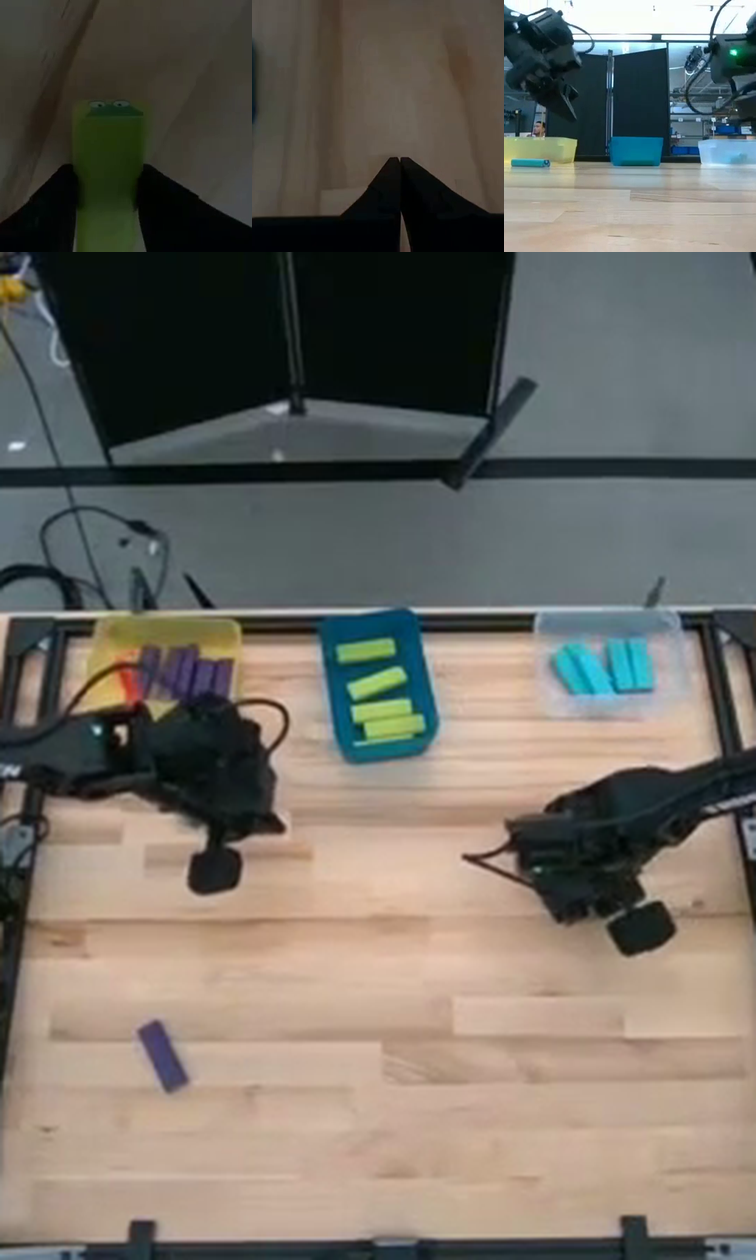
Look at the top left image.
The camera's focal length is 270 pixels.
How far is the point at (209,108) from the lime yellow-green block @ (108,145)? Round it. Tell me briefly. Looks like 5 centimeters.
From this vantage point, how far off is the lime yellow-green block @ (108,145)? Round it. Tell me briefly. Approximately 9 centimeters.
What's the distance to the point at (84,33) from the camera position? Round it. Tell me briefly. 9 centimeters.
How far is the point at (17,84) away from the point at (84,33)? Round it. Tell me briefly. ~3 centimeters
